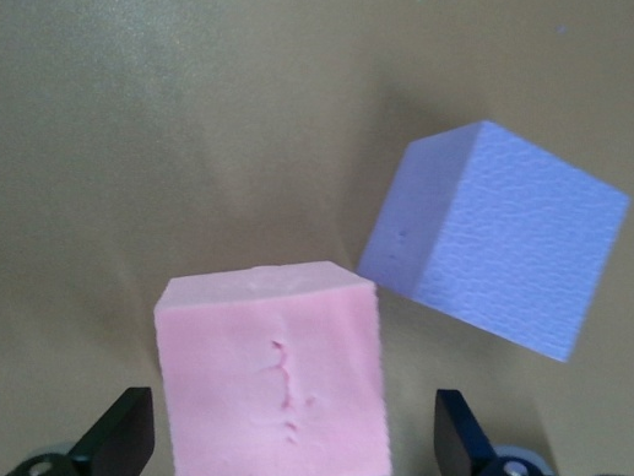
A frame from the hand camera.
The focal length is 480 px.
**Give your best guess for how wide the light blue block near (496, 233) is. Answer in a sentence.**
My estimate is 8.1 centimeters.

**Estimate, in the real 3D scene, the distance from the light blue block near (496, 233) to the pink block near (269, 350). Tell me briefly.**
Approximately 7.7 centimeters.

